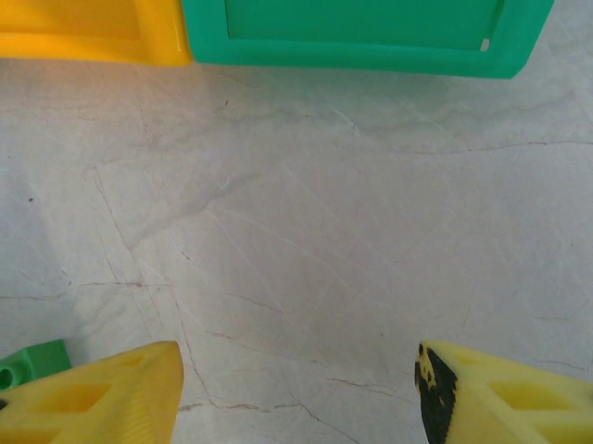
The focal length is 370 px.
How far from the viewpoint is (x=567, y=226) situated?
0.477 ft

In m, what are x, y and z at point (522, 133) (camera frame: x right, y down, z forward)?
(0.097, -0.038, 0.152)

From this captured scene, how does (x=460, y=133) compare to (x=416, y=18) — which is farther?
(x=460, y=133)

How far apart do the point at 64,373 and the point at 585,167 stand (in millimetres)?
190

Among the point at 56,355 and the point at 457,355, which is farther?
the point at 56,355

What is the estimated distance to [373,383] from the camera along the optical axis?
14.2 cm

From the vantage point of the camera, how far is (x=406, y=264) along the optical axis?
0.485 ft

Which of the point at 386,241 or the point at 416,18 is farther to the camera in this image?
the point at 386,241

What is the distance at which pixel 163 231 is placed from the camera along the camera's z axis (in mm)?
158

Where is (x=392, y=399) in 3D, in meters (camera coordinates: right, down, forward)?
(0.039, 0.068, 0.140)

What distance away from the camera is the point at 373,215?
152 mm

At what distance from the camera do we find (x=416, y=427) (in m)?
0.14

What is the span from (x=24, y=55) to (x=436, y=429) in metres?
0.19

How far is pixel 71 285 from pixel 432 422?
0.15 m

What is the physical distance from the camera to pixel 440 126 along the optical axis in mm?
156

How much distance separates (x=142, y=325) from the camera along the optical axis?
0.15 m

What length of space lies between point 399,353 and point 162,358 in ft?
0.32

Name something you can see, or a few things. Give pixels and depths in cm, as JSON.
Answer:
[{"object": "green container", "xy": [371, 37], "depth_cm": 12.6}, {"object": "green lego", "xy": [32, 361], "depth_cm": 13.9}]
